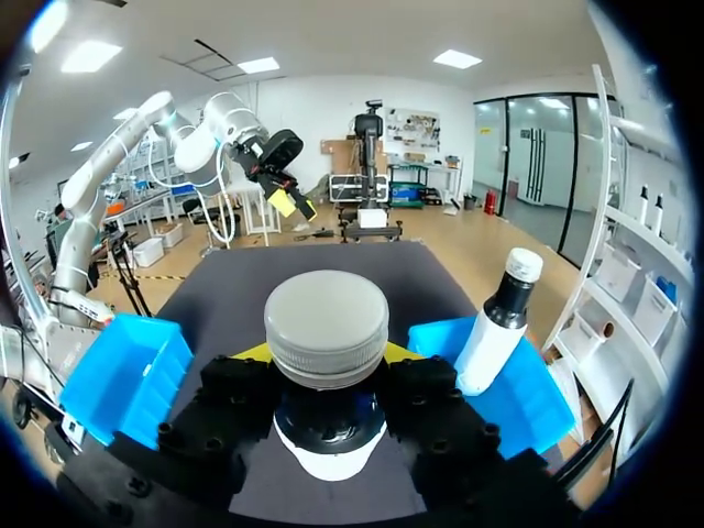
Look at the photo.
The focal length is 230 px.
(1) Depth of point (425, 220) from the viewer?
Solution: 3.221 m
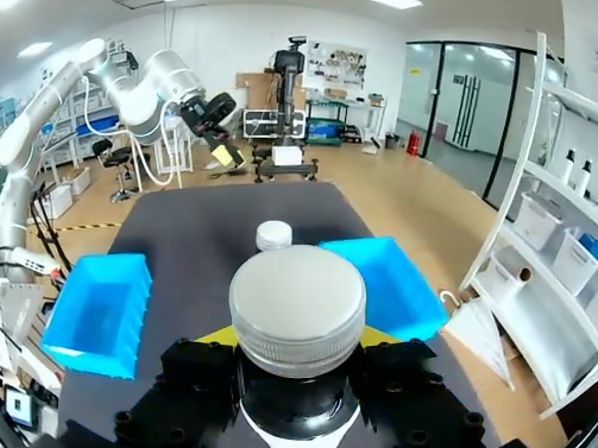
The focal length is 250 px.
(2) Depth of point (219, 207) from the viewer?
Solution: 0.698 m
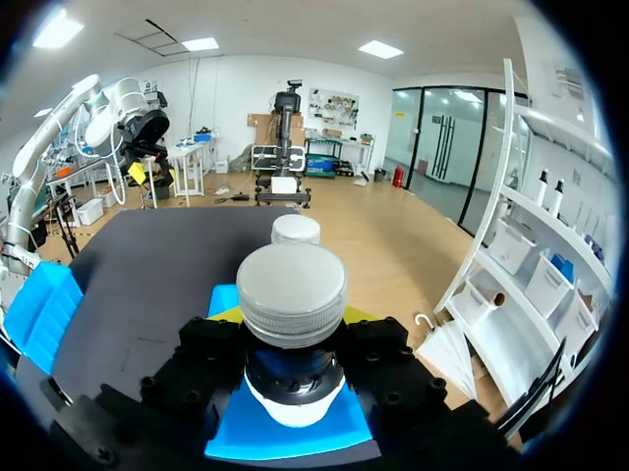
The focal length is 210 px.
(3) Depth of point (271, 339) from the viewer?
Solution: 0.069 m
